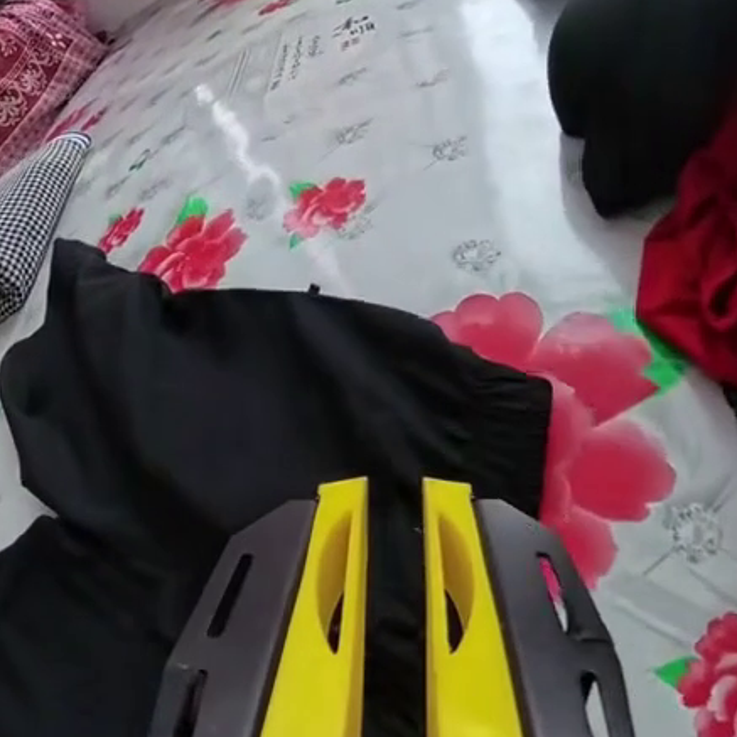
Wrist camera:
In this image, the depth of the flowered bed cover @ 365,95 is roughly 22 inches.
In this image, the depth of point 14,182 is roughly 28 inches.
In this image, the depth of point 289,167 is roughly 21 inches.
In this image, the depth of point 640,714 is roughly 7 inches.
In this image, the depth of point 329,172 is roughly 20 inches.
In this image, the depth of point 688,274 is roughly 11 inches.
